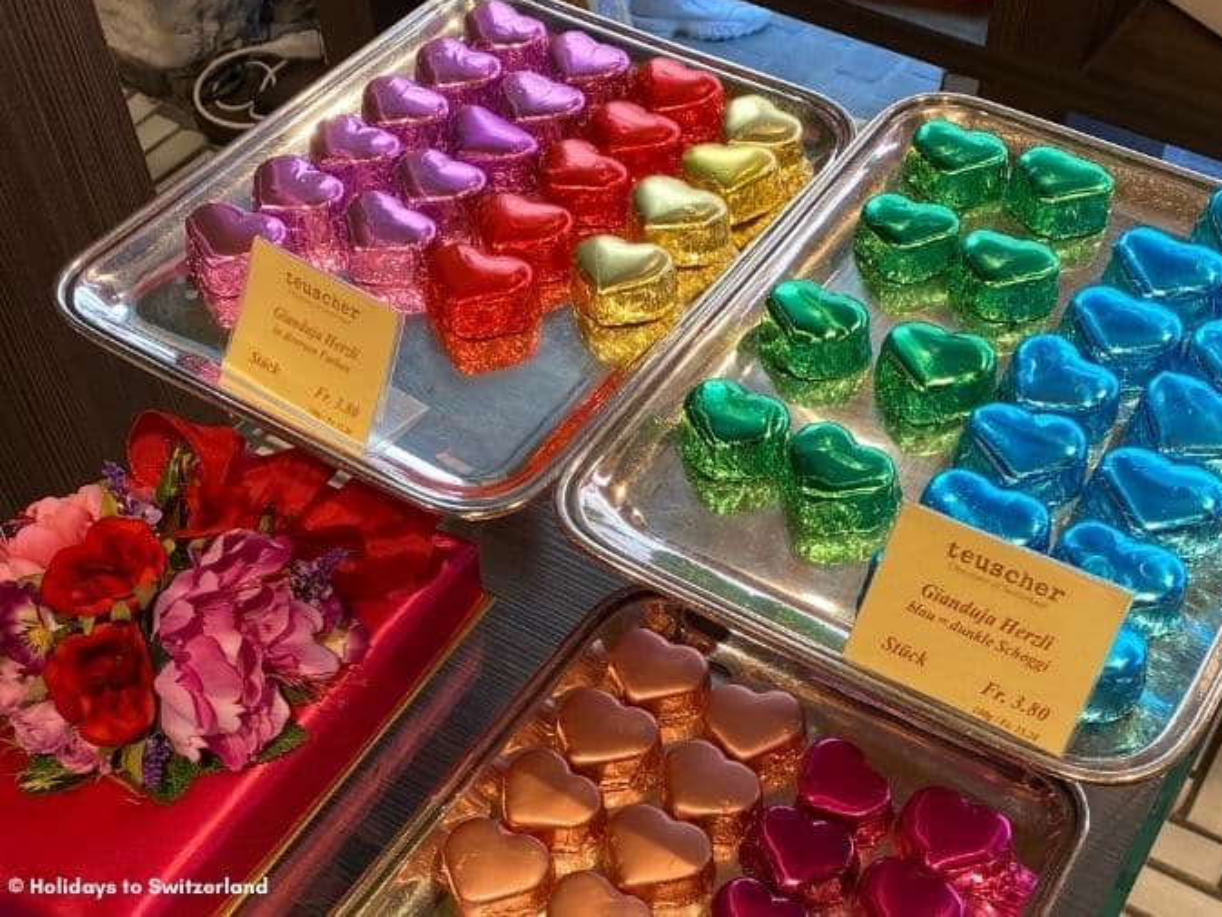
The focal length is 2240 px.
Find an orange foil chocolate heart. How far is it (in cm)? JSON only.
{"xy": [609, 743], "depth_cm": 64.9}
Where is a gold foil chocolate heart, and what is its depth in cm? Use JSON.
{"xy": [552, 803], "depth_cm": 63.5}
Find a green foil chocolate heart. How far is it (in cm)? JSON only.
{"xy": [837, 494], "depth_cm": 60.8}
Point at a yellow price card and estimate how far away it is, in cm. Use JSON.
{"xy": [986, 627], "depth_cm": 53.9}
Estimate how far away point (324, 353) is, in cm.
61.3
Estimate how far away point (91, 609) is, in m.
0.604
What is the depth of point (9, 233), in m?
0.761
